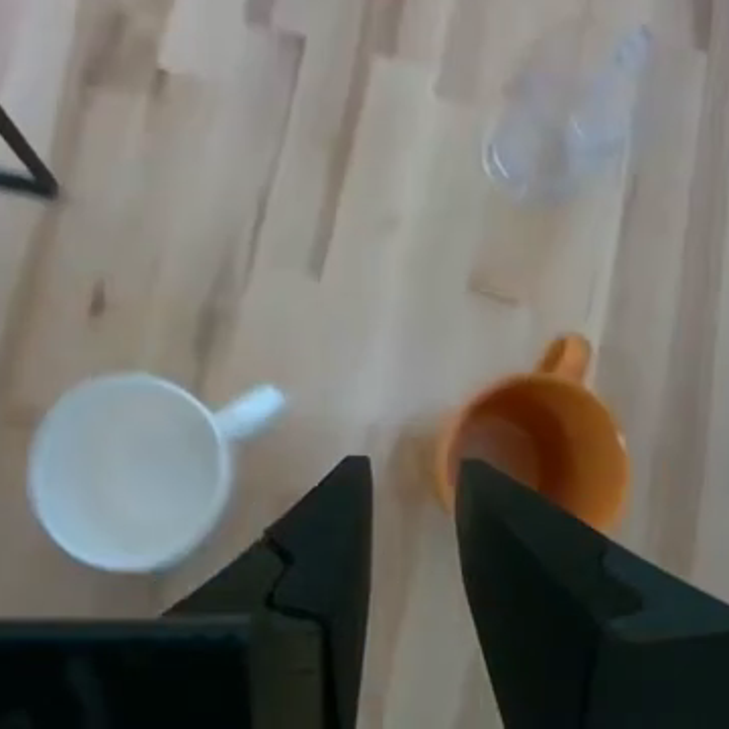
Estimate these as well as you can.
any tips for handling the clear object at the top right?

It's see-through and hard to make out, so approach slowly and grip it gently.

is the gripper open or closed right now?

open

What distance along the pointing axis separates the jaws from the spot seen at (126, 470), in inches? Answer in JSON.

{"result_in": 7.2}

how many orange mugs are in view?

just one

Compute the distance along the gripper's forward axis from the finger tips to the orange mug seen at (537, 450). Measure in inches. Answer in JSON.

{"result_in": 9.6}

